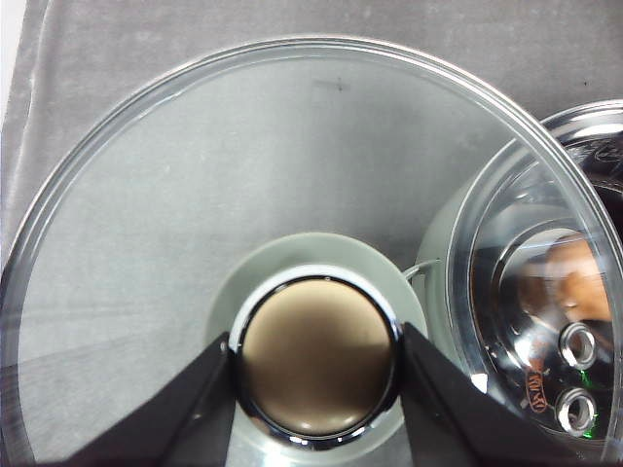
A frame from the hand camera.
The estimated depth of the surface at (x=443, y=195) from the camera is 16.5 inches.
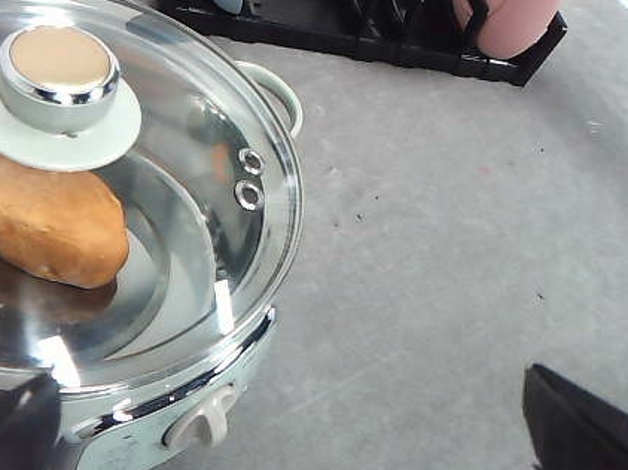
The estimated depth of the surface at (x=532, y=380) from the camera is 4.8 inches.
